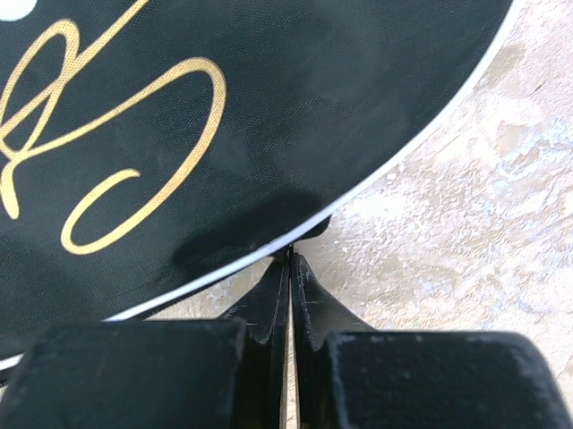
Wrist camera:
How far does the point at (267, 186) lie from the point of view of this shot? Roughly 12.5 cm
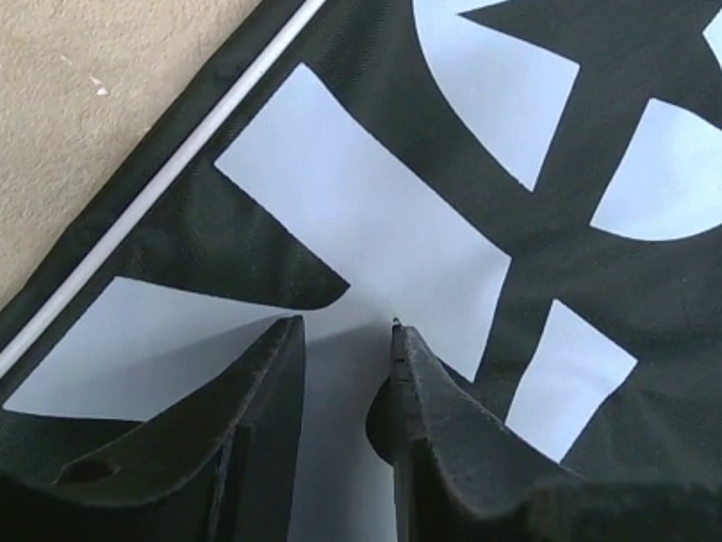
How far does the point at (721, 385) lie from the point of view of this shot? Roughly 17.4 cm
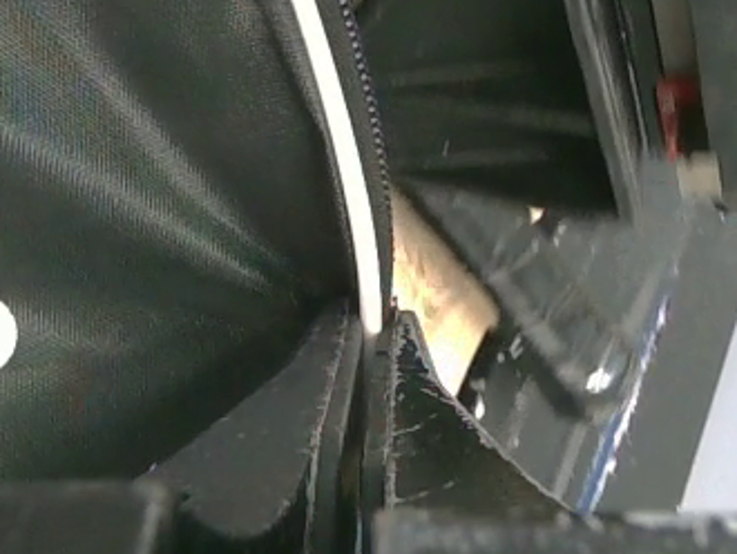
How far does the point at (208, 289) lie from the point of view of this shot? Roughly 14.4 cm
